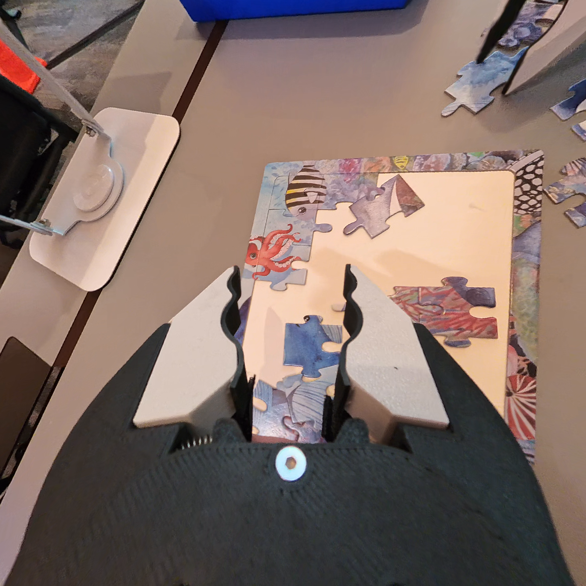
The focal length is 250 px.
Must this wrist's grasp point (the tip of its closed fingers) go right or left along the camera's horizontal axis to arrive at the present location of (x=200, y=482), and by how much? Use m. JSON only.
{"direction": "left", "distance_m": 0.018}

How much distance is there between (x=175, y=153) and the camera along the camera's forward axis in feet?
0.929

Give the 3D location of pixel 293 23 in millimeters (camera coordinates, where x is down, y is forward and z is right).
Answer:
(-293, 268, 1)

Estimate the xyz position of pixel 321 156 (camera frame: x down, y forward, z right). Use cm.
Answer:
(-12.5, 22.6, 2.6)

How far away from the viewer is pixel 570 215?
0.531ft

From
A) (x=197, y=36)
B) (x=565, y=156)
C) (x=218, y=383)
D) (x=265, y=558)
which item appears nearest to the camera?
(x=265, y=558)

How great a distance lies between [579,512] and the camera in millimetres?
135

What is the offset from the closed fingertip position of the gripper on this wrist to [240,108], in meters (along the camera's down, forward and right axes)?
(-0.185, 0.115, -0.057)

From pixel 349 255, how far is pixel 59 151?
4.468ft

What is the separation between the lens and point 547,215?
166 millimetres

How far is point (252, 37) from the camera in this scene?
282mm

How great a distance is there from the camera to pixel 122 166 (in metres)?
0.301

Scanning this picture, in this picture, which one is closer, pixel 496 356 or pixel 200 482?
pixel 200 482

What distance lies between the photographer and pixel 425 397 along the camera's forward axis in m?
0.066

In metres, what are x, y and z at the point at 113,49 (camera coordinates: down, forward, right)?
(-1.775, 1.795, -1.314)

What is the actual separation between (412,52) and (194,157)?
23.1cm

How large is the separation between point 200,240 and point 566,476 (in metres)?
0.312

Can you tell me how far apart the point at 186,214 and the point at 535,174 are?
0.296 meters

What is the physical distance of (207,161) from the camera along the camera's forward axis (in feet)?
0.874

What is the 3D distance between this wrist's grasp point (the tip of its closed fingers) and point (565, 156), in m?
0.204

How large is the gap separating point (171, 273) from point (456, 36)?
33.3 cm

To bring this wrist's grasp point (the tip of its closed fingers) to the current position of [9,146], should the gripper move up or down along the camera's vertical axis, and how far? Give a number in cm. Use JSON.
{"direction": "up", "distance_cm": 50.0}

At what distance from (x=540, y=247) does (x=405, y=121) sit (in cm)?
14.1

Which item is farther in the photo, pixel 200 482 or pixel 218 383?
pixel 218 383

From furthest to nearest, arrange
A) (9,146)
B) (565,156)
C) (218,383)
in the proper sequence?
(9,146) → (565,156) → (218,383)

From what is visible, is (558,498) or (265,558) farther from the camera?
(558,498)

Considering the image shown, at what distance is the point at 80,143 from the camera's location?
333mm
